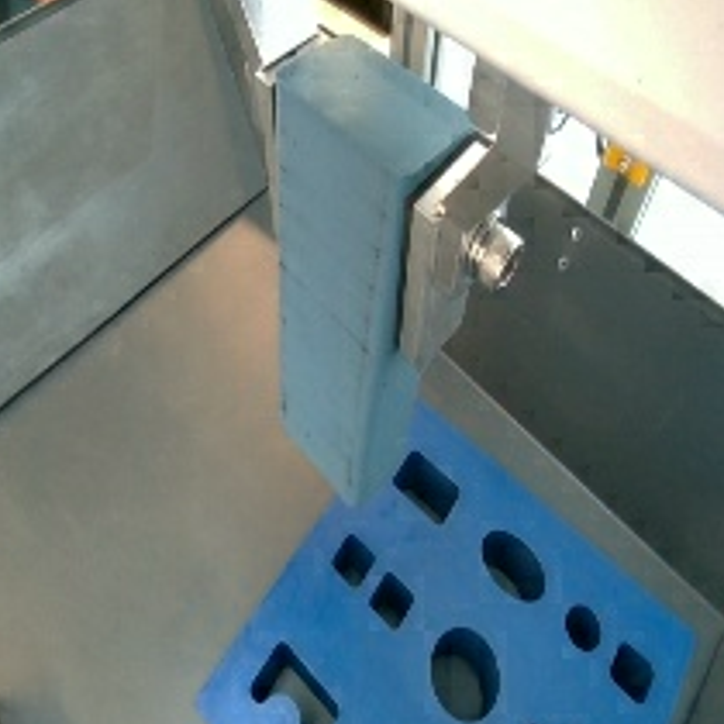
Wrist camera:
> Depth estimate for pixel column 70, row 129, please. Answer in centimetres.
Somewhere near 49.1 cm.
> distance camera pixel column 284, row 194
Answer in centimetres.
Roughly 13.1 cm from the viewpoint.
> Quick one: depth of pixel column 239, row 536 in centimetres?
Pixel column 239, row 536 sits about 41.6 cm away.
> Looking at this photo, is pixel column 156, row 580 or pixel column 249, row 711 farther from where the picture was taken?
Pixel column 156, row 580 is further away.
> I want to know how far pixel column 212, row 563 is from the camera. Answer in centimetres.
That's 40.5 cm.
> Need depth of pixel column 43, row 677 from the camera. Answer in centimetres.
36.3 cm or so.
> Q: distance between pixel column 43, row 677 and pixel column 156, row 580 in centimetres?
The distance is about 9.0 cm.
